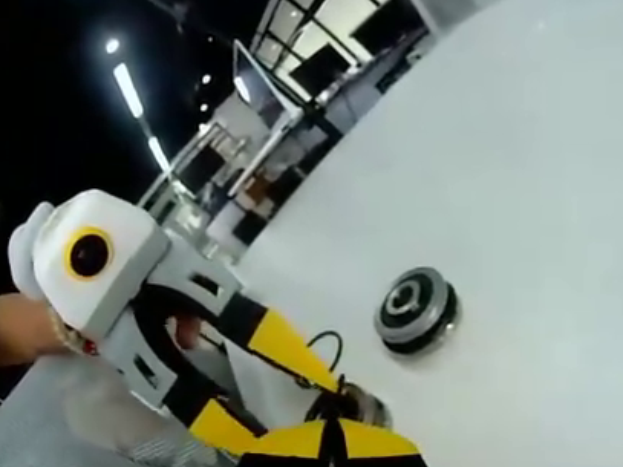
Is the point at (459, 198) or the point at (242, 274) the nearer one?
point at (459, 198)

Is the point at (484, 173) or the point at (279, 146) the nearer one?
point at (484, 173)

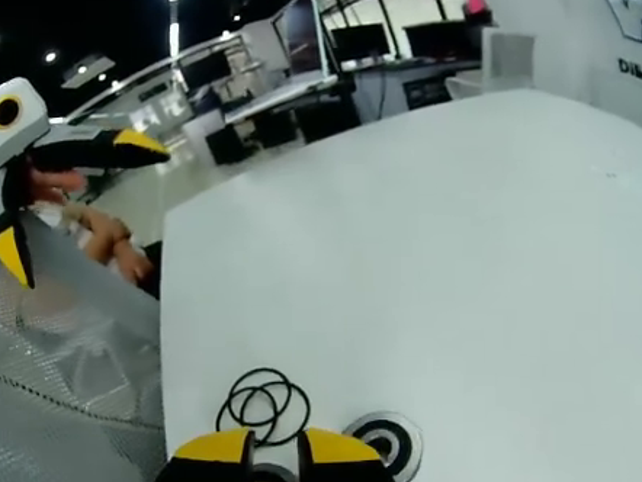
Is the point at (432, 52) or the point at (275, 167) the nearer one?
point at (275, 167)

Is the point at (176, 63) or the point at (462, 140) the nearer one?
point at (462, 140)

